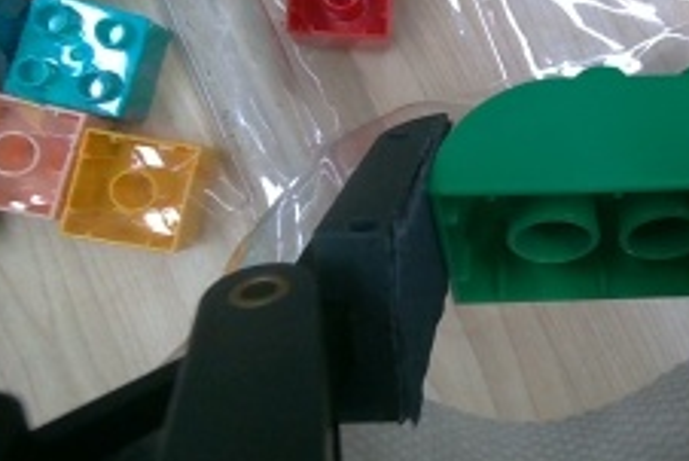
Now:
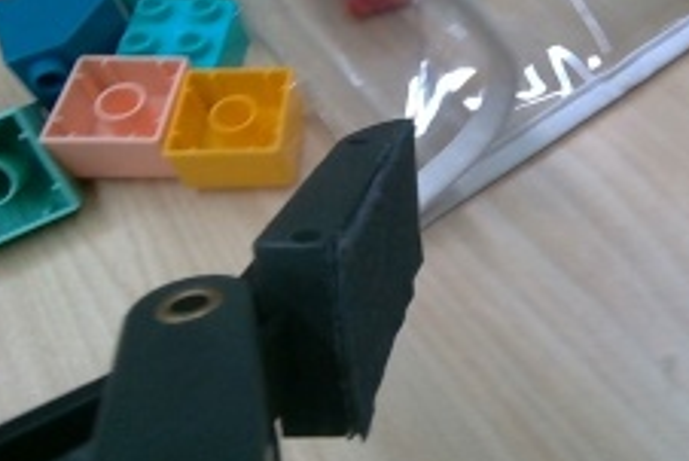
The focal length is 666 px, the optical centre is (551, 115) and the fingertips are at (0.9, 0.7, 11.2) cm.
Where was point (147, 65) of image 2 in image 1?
[43, 113]
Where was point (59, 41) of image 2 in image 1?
out of view
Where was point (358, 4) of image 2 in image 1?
[314, 43]
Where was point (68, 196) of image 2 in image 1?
out of view
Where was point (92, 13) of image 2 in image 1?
out of view
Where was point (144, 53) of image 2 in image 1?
[39, 95]
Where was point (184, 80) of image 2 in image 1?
[83, 140]
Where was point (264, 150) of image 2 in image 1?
[162, 245]
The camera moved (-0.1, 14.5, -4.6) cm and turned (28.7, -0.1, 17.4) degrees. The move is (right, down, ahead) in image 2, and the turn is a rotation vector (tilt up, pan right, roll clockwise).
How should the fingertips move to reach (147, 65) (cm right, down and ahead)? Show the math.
Match in image 1: (43, 113)
Lens distortion: small
With the camera's turn undone = (43, 113) rotated by (-28.7, 0.1, -17.4) degrees = (23, 672)
Shift in y = 672 - 65 = 607 px
Pixels from centre = 672 - 115 = 557 px
Depth = (focal length * move down - pixels from centre * move ahead) / shift = (666 * 14.5 - 557 * (-4.6)) / 607 = (9657 - (-2562.2)) / 607 = 12219.2 / 607 = 20.1 cm
Right of the camera = (x - centre x) * depth / focal length = (147 - 551) * 20.1 / 666 = -12.2 cm
Down from the camera = (y - centre y) * depth / focal length = (65 - 115) * 20.1 / 666 = -1.5 cm
From the fingertips = (right, down, depth) - fingertips = (-12.2, -1.5, 20.1) - (0.9, 0.7, 11.2) = (-13.1, -2.2, 8.9) cm
Is that point where the fingertips would close? no
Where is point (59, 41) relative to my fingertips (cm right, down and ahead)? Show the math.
Match in image 1: out of view, so can't triangulate
Estimated depth: about 19.4 cm
Right of the camera: about -14.5 cm
Down from the camera: about -2.2 cm
From the fingertips = (right, down, depth) - fingertips = (-14.5, -2.2, 19.4) - (0.9, 0.7, 11.2) = (-15.4, -2.9, 8.2) cm
Is that point where the fingertips would close? no
